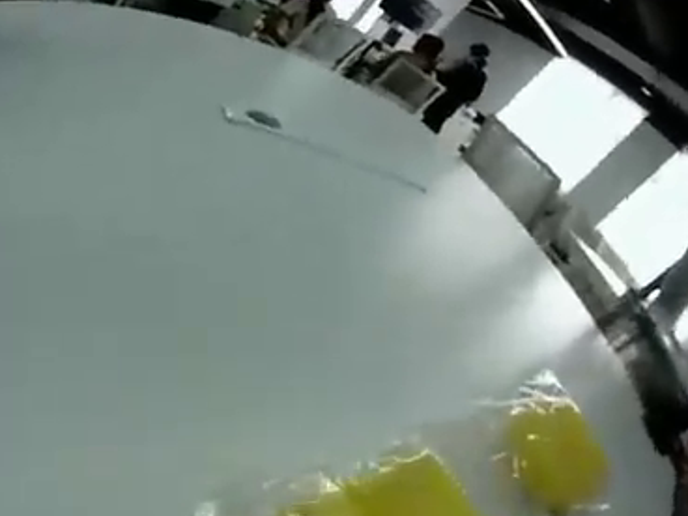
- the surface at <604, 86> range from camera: 3.51 meters
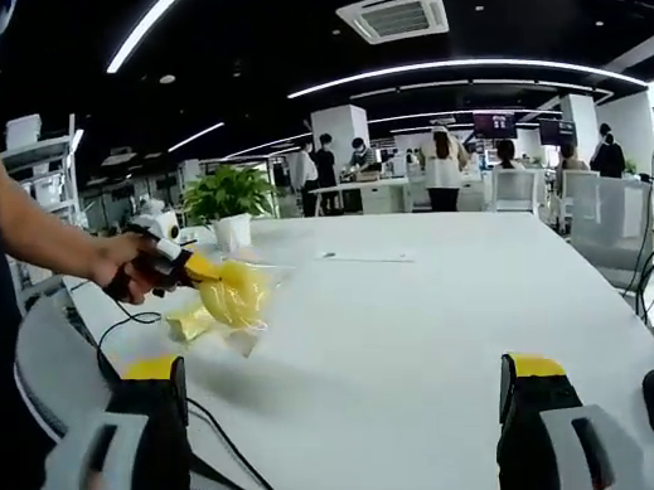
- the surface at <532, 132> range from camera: 4.41 meters
